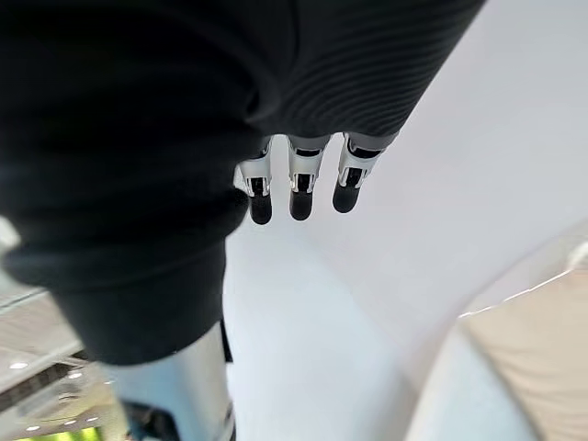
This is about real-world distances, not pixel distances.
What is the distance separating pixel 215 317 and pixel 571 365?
2.155ft

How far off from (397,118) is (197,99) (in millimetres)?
58

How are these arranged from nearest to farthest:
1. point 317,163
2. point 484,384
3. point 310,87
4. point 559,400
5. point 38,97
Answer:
point 38,97 → point 310,87 → point 317,163 → point 559,400 → point 484,384

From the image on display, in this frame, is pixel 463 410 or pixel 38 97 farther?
pixel 463 410

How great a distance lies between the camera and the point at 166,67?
0.04m

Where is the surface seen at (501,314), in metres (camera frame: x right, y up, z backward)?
(0.436, -0.168, -0.563)

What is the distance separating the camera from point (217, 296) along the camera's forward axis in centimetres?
6.5

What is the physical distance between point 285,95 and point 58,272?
0.186 feet

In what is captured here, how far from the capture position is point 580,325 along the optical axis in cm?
44.8

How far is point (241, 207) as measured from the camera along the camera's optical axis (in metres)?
0.07

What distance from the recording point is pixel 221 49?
4.6cm

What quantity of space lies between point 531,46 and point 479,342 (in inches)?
24.36

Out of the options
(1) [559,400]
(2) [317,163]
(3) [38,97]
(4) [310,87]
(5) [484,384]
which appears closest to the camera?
(3) [38,97]

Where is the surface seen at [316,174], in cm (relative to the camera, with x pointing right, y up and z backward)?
(1.7, 3.2, -15.2)

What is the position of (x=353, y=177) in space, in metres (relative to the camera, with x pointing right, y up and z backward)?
(0.037, 0.030, -0.152)

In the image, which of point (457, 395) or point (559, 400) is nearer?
point (559, 400)

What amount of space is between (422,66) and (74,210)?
0.07m

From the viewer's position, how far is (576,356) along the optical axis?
1.464 ft

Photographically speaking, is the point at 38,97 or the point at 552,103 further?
the point at 552,103

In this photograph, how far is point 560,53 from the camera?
1.678ft

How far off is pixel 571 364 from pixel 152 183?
68.2 centimetres

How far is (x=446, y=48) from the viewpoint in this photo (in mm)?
55

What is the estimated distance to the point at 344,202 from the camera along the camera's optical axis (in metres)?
0.18
